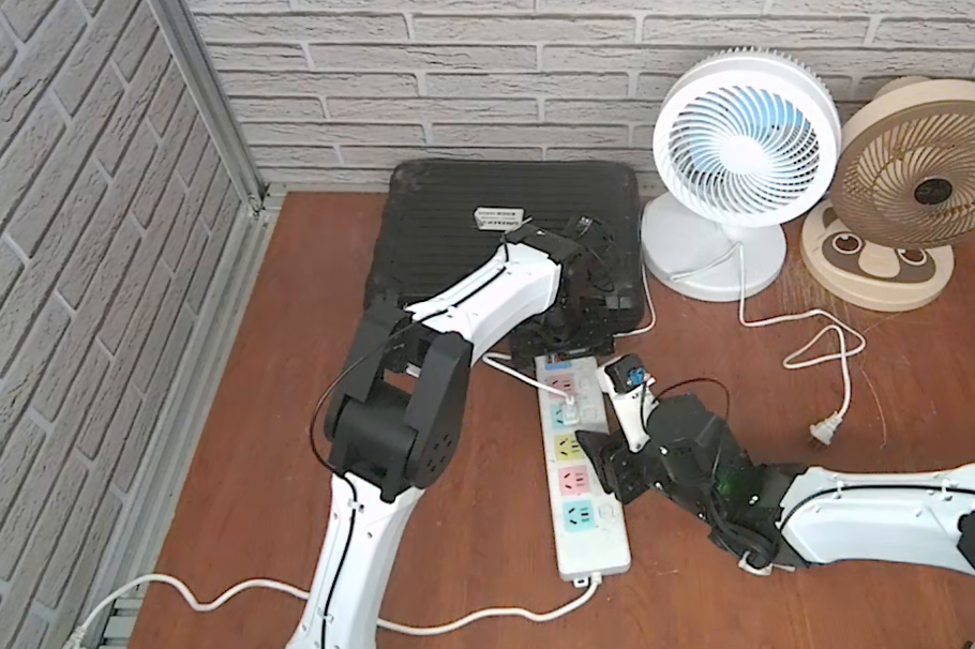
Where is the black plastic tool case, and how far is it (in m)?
(438, 216), 1.088 m
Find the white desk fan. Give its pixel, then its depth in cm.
(743, 157), 93.7 cm
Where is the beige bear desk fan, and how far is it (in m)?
(927, 168), 0.920 m
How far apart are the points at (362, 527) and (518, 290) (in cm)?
23.6
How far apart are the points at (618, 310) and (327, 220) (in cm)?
50.2
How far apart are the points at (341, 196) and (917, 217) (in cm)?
85.0
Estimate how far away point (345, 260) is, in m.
1.14
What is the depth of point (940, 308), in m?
1.09
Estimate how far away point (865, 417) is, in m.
0.99
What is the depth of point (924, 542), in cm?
53.0
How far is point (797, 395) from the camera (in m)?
1.01
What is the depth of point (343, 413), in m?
0.61
